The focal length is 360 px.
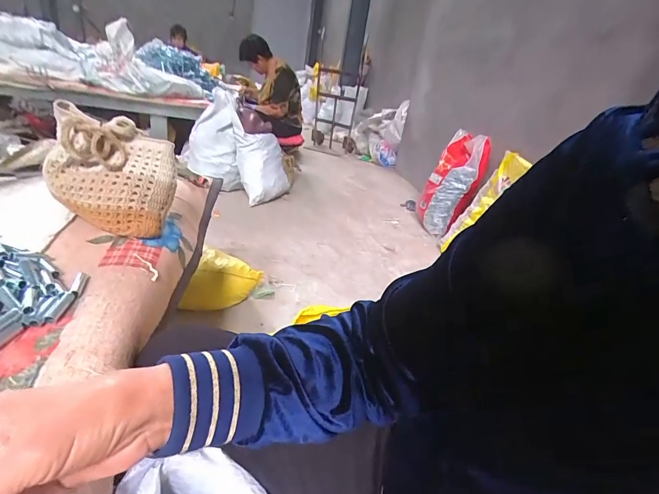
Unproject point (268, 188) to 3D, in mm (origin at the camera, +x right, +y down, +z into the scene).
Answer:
(-389, -374, 2284)

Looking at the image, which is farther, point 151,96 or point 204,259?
point 151,96

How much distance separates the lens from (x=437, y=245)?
2.267 m

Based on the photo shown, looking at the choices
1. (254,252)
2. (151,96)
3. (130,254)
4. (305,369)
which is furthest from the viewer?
(151,96)

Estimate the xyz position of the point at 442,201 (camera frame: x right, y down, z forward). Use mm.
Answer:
(708, -288, 2240)

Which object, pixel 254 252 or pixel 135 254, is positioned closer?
pixel 135 254

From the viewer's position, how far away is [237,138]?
2.085 m

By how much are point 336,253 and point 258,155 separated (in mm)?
837

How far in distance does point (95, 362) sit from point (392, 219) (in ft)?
7.223

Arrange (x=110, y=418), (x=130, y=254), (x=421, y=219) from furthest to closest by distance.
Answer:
(x=421, y=219) → (x=130, y=254) → (x=110, y=418)

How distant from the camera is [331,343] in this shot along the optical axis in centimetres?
31.8

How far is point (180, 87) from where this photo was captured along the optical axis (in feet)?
6.941

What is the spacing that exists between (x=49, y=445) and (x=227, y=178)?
2.148m

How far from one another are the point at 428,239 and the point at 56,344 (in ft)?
7.016

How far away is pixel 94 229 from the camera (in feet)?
1.891

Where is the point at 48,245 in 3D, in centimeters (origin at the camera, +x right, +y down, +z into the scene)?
(-41.2, -0.2, 52.4)

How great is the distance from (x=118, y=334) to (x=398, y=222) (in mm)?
2121

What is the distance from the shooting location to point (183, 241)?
25.62 inches

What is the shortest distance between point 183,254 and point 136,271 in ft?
0.473

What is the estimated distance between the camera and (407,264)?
200.1 cm

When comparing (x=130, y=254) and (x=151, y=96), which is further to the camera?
(x=151, y=96)

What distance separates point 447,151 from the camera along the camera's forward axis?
7.487 feet

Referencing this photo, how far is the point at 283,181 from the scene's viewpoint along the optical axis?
2.355 m
